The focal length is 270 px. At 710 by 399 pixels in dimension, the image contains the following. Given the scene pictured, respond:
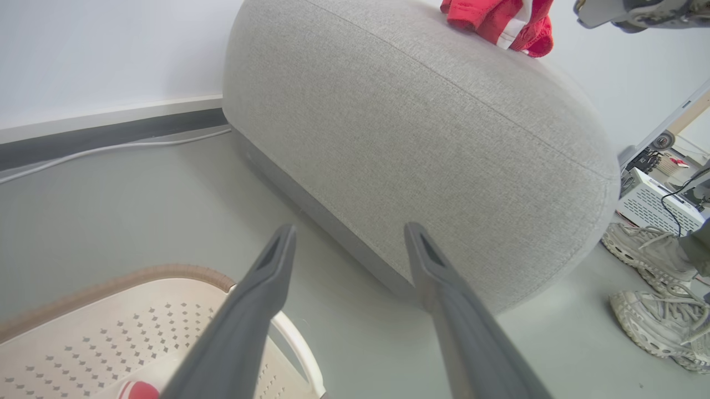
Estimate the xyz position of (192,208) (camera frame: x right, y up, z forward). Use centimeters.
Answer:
(-27.7, 0.4, 44.4)

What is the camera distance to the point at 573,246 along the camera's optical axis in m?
0.256

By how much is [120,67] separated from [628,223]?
5.537 feet

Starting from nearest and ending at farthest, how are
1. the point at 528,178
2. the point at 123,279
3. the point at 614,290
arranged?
the point at 123,279 < the point at 528,178 < the point at 614,290

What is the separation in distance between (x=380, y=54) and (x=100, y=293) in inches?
13.08

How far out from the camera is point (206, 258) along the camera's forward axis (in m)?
0.391

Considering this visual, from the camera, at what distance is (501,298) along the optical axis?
300 mm

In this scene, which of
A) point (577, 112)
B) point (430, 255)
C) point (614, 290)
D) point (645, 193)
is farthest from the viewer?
point (645, 193)

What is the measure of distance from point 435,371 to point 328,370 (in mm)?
170

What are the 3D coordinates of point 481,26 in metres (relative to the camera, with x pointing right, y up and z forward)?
(0.161, 0.243, 0.347)

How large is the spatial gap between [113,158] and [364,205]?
1.505 ft

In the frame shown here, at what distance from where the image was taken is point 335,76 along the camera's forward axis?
1.010 ft

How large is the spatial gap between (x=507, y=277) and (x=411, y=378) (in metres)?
0.217

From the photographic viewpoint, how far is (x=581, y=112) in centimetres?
28.8

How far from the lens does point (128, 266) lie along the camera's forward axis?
340 millimetres

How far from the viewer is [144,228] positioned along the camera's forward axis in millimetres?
387

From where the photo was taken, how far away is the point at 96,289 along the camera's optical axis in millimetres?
193

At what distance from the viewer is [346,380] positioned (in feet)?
1.154

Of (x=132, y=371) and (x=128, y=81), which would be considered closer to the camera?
(x=132, y=371)

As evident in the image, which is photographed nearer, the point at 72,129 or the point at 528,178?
the point at 528,178

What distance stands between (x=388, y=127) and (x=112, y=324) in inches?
12.34

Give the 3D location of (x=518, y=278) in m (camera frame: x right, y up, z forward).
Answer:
(0.166, -0.071, 0.279)

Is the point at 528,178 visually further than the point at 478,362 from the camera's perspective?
Yes
